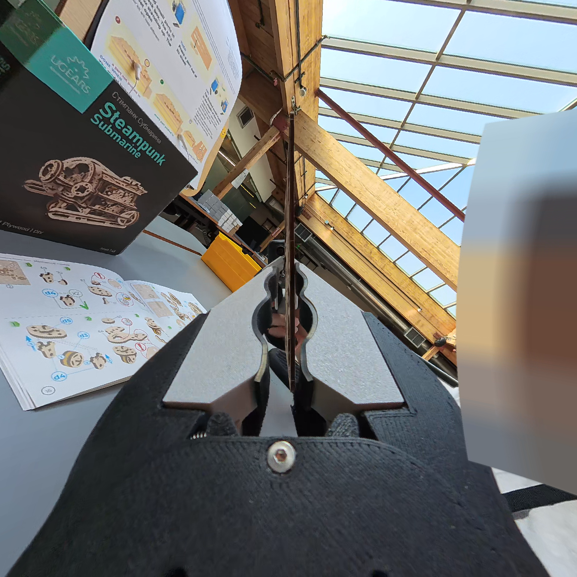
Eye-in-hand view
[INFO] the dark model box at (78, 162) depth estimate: 23 cm
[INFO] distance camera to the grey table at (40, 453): 13 cm
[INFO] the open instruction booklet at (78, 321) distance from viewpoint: 20 cm
